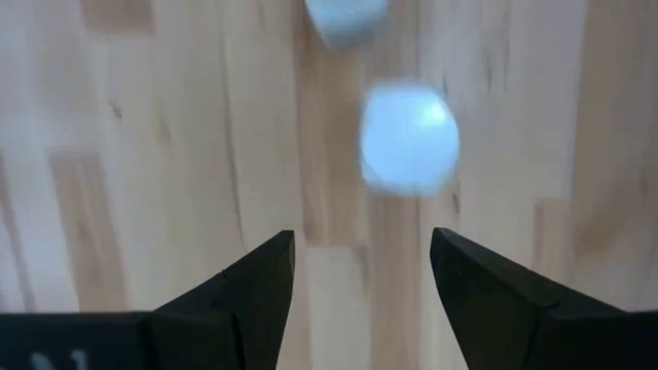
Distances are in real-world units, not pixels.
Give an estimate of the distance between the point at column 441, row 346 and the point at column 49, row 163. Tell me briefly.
Roughly 311 mm in a straight line.
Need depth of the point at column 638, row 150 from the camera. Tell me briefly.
About 211 mm from the camera.
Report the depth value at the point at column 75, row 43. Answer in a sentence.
The depth is 217 mm.
